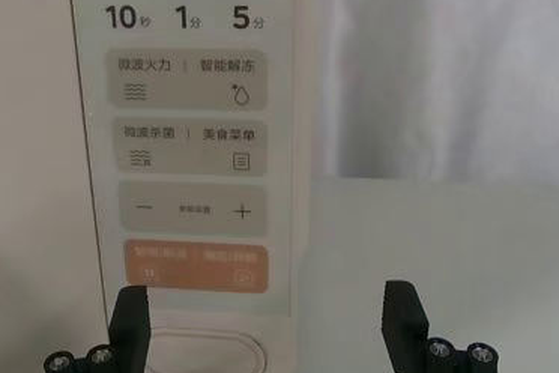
(1) What is the longest measurement of the orange key at <199, 266>? Reply in plain English.
Solution: It comes to about 59 millimeters.
(2) Farther one, the control panel at <191, 86> or the button at <208, 357>? Reply in plain English.
Solution: I'd go with the button.
(3) Judging from the image, how far is the button at <208, 357> from the control panel at <191, 86>? Reply in plain English.
Solution: Approximately 124 millimeters.
